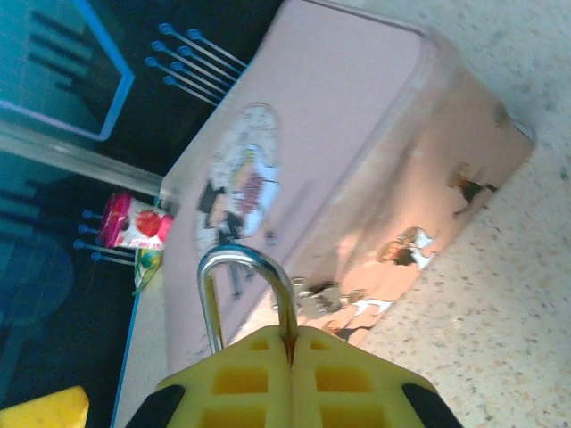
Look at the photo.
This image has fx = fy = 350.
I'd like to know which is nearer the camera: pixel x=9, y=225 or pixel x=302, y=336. pixel x=302, y=336
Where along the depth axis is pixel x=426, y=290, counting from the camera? roughly 19.1 centimeters
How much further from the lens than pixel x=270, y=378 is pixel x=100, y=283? roughly 67.1 centimeters
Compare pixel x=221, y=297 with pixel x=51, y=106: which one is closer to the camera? pixel x=221, y=297
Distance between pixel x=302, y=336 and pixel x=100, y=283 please roughly 77.5 centimeters
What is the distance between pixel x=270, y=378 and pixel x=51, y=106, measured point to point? roughly 81.4 centimeters
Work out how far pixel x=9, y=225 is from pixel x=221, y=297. roughly 69.9 centimeters
